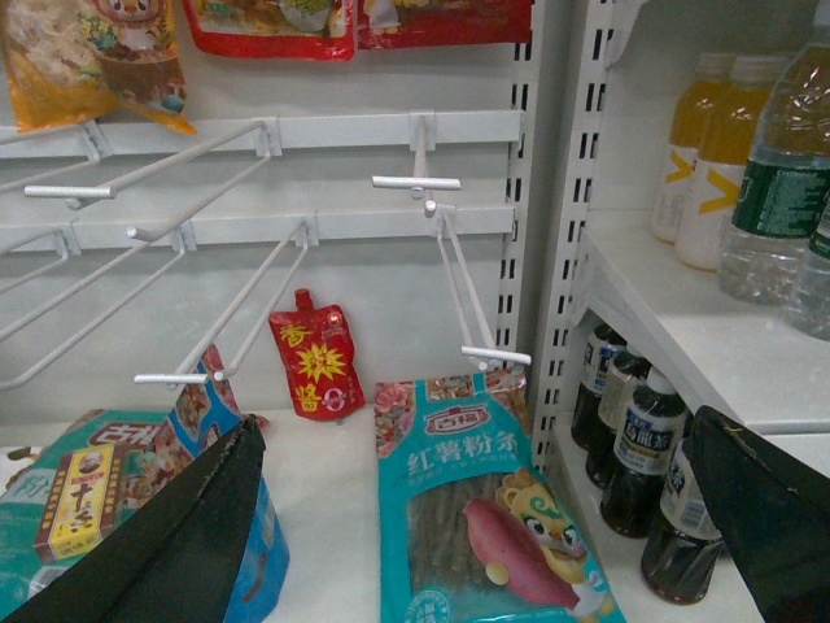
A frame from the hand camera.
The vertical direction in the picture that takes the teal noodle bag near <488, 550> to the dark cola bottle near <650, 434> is up.
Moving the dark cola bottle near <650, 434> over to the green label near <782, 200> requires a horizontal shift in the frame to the right.
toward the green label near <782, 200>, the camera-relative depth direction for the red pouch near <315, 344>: closer
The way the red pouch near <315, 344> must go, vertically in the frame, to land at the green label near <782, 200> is up.
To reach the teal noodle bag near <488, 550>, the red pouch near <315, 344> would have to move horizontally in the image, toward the right.
